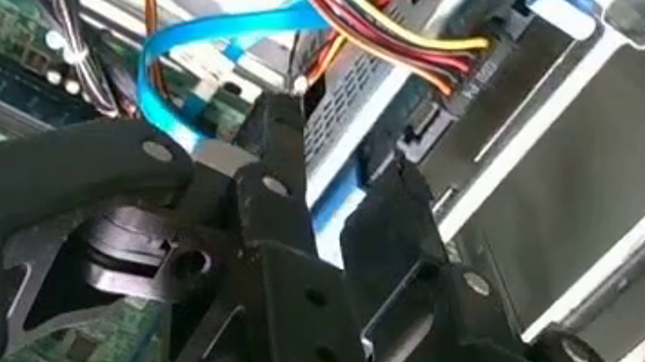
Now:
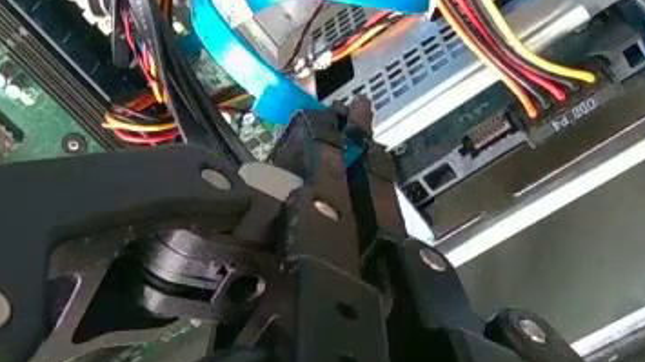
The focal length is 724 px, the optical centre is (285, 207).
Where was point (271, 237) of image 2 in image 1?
moved
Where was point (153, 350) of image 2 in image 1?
out of view
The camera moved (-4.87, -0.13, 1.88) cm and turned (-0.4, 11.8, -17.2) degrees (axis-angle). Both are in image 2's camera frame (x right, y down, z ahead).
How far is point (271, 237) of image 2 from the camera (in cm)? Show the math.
Same point in image 1: it moved, so can't triangulate
Estimated depth ≈ 11.7 cm
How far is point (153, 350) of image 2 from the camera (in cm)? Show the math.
Same point in image 1: out of view, so can't triangulate
Estimated depth ≈ 41.1 cm
